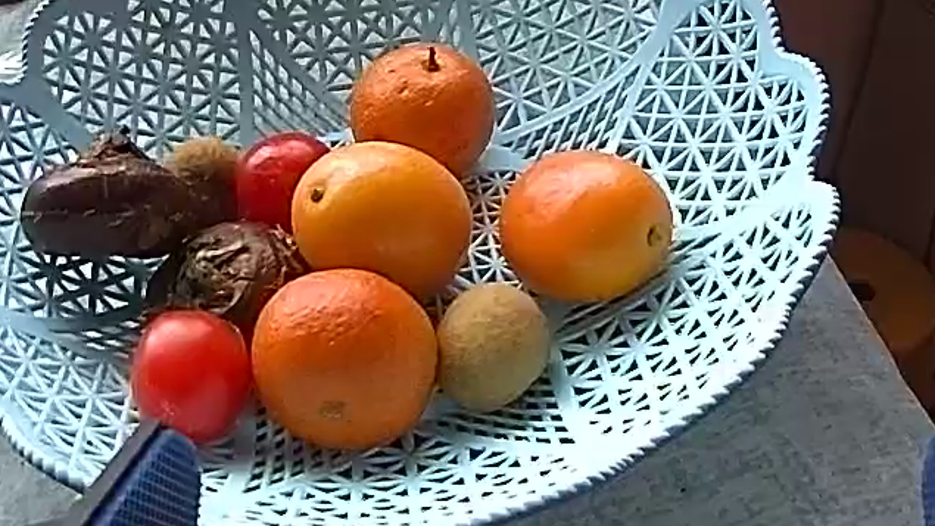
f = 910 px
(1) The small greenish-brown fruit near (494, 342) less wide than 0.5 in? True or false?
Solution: False.
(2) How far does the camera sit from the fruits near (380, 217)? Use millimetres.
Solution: About 198 mm from the camera.
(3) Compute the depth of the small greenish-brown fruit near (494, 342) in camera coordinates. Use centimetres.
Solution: The camera is 19.1 cm from the small greenish-brown fruit near (494, 342).
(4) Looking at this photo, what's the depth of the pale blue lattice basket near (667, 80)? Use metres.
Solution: 0.252 m, roughly.
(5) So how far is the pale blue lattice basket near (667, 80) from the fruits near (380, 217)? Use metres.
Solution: Close to 0.096 m.
